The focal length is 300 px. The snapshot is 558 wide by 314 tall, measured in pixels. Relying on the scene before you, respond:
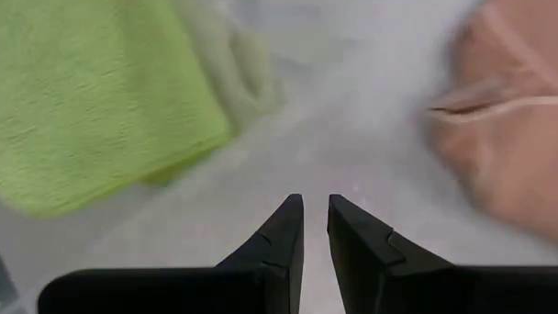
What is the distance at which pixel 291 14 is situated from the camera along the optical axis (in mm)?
239

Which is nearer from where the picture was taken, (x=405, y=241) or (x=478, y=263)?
(x=405, y=241)

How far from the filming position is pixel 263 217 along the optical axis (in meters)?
0.237

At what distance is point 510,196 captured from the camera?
0.180 meters

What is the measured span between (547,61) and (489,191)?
4.24 inches

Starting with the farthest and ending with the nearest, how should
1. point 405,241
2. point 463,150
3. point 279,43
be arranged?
point 279,43 → point 463,150 → point 405,241

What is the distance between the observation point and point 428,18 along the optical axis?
0.223m

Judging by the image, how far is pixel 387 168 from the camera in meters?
0.224

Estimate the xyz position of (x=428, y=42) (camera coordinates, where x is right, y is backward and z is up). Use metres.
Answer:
(0.115, -0.223, 0.088)

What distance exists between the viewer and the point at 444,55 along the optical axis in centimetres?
22.1

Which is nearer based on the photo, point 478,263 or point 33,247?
point 478,263

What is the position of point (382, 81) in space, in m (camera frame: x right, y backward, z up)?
(0.080, -0.227, 0.059)

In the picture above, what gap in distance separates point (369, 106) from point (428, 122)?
0.046 metres

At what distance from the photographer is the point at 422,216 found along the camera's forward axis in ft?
0.719

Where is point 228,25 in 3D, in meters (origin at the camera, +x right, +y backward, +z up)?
(-0.041, -0.247, 0.110)

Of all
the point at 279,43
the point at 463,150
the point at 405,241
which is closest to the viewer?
the point at 405,241

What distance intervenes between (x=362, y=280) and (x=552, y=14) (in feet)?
0.842

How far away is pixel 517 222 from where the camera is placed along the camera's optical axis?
18.9 centimetres

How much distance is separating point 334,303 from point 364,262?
0.183 m

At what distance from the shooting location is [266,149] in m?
0.238

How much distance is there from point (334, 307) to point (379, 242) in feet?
0.611

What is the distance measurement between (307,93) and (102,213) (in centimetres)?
20.1

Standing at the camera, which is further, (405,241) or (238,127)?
(238,127)
